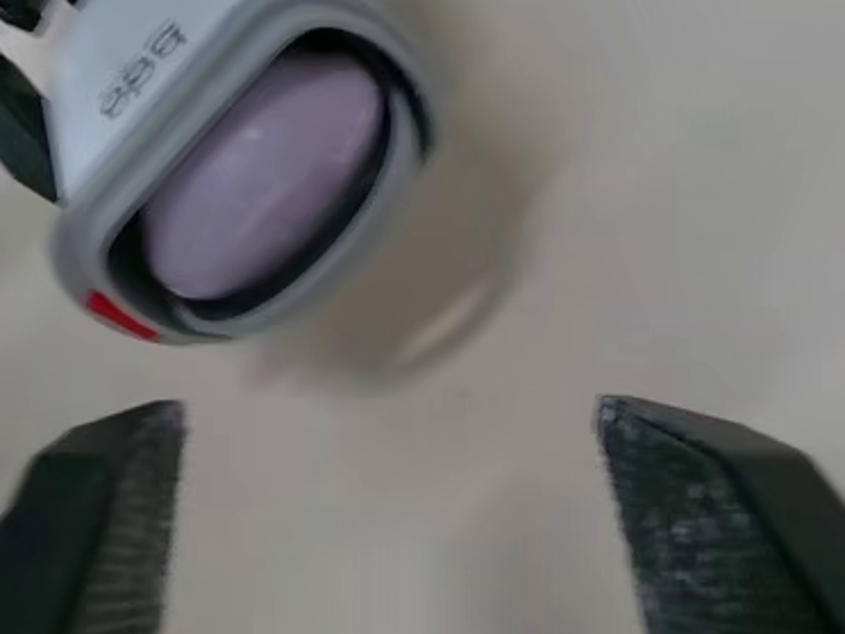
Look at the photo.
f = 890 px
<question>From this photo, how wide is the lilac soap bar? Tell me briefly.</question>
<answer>About 2.3 centimeters across.</answer>
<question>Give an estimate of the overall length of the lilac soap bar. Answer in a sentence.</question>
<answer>It's 4.7 centimeters long.</answer>
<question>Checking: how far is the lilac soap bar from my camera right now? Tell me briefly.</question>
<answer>Looks like 13.5 centimeters.</answer>
